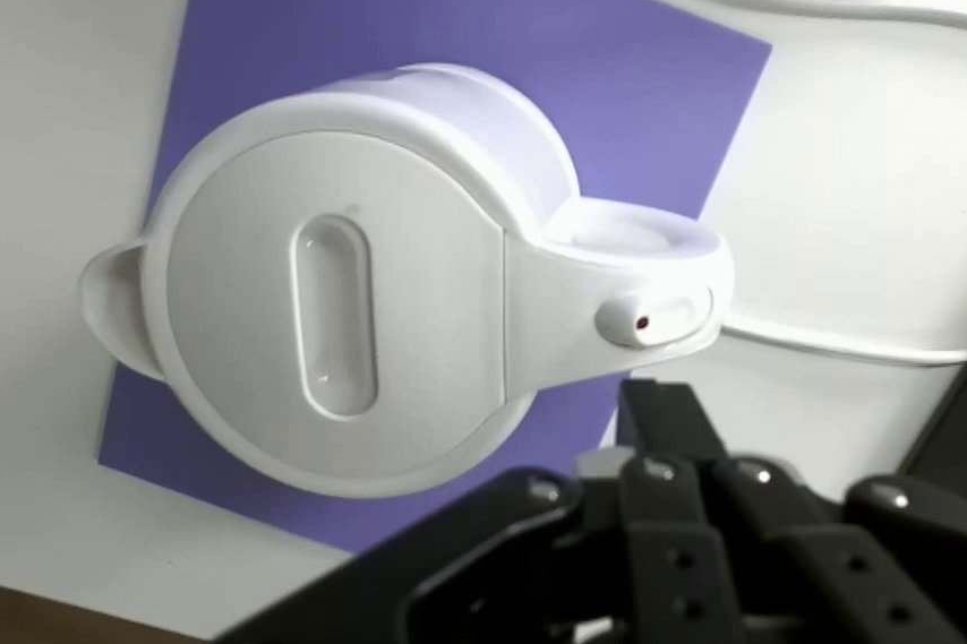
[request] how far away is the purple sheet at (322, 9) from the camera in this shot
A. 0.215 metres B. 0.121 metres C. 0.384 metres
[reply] C.
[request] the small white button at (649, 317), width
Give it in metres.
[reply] 0.017 metres.
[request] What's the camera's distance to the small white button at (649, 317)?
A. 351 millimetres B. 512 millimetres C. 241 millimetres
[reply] C.
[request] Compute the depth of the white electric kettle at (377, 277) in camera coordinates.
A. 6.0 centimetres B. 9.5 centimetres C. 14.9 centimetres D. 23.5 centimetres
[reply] D.
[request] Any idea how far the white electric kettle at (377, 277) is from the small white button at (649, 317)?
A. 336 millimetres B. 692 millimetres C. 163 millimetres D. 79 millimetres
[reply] D.
